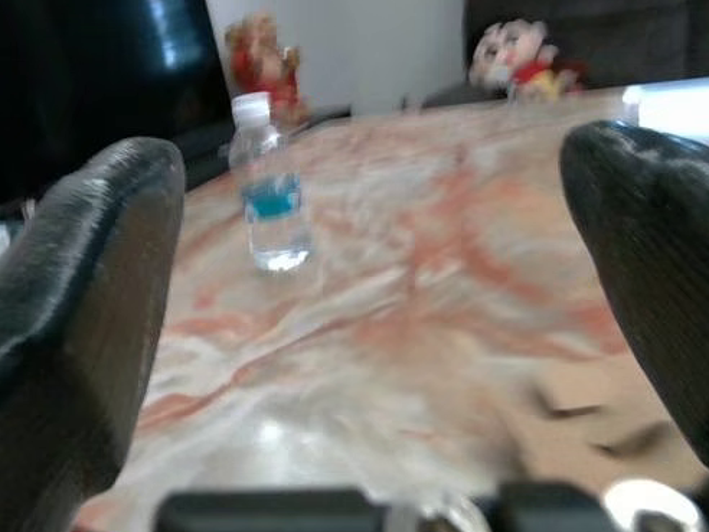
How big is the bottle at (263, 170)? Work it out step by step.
True span ≈ 14.4 cm
Edge pixels: (246, 96), (287, 269)
Span in the image = sqrt((287 - 246)^2 + (269 - 96)^2) = 178 px
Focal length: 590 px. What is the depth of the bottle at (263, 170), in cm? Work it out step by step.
Depth = focal length * true span / span in the image = 590 * 14.4 / 178 = 47.7 cm
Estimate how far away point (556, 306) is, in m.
0.345
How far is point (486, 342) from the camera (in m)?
0.325
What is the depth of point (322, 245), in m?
0.511
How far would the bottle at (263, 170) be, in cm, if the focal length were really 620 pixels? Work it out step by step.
Depth = focal length * true span / span in the image = 620 * 14.4 / 178 = 50.2 cm
